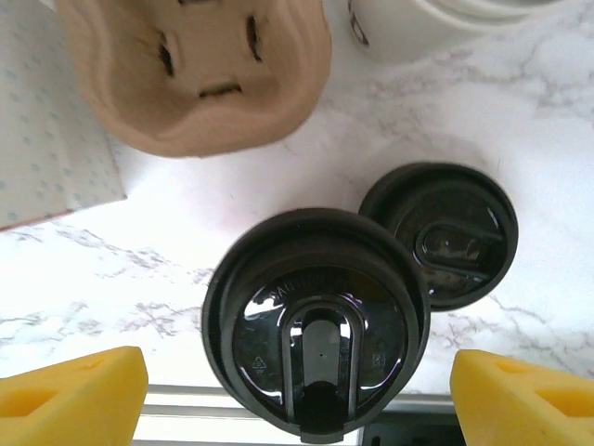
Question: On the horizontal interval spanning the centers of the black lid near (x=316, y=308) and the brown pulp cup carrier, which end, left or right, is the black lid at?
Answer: right

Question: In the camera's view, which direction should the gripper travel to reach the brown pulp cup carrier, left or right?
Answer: left

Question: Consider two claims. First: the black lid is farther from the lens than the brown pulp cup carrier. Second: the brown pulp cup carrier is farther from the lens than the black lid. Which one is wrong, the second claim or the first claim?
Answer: the first claim

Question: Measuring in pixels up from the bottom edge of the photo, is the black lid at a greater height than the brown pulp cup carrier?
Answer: no

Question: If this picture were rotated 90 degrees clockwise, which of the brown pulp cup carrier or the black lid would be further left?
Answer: the black lid

